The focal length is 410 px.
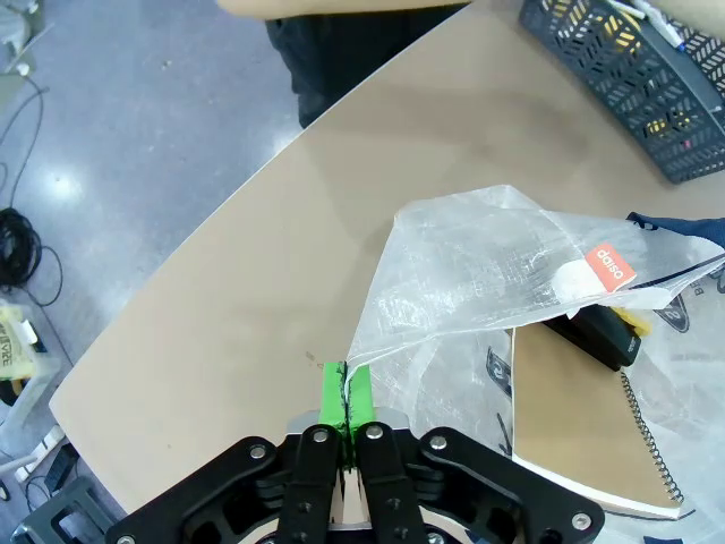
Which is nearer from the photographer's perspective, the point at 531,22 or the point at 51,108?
the point at 531,22

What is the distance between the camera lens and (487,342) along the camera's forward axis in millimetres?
354

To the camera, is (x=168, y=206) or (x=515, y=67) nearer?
(x=515, y=67)

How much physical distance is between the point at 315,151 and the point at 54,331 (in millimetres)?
1643

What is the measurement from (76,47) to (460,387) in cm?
225.8

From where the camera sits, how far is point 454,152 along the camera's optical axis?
37.4cm

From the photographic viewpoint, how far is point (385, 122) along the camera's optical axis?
1.231 feet

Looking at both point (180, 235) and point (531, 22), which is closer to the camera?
point (531, 22)

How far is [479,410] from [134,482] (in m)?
0.39

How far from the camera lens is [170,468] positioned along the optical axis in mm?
382

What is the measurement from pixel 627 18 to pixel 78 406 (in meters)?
0.69

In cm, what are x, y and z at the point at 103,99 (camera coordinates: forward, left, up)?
(136.5, 115.3, 83.1)

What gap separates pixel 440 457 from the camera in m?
0.10

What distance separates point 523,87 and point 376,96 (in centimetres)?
15.7

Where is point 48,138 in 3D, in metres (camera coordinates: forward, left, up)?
(1.375, 1.489, 0.706)

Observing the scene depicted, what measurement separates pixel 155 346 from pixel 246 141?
1142 mm

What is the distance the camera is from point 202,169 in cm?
134.1

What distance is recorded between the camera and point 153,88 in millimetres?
1355

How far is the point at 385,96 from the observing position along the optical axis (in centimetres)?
37.5

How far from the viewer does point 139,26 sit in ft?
4.49

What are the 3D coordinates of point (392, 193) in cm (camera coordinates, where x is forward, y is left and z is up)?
(37.5, -2.1, 9.2)
